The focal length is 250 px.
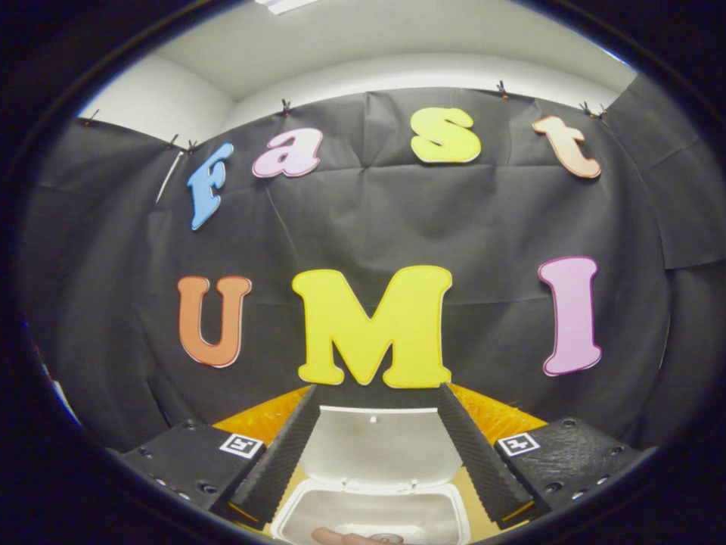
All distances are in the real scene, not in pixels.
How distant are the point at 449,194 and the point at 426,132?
0.810ft

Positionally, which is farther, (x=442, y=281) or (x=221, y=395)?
(x=221, y=395)

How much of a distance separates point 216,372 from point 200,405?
20.1 cm

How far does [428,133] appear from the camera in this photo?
55.1cm

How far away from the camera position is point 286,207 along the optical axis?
60.5cm

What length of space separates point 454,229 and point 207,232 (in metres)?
0.719

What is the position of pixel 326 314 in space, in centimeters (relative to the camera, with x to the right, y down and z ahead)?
(-8.2, 10.4, 52.0)

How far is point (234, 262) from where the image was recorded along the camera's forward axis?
2.003 feet

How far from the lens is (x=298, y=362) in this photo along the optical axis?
0.519 m

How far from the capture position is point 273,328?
547 millimetres

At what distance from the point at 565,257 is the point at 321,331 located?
1.923 ft

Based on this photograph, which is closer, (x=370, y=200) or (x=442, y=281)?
(x=442, y=281)

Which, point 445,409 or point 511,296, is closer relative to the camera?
point 445,409

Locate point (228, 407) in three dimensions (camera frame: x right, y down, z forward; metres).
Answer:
(-0.412, 0.443, 0.522)

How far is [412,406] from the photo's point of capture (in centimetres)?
44.9

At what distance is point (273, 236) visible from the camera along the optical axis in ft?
1.960

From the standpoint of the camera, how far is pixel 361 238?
0.540 m
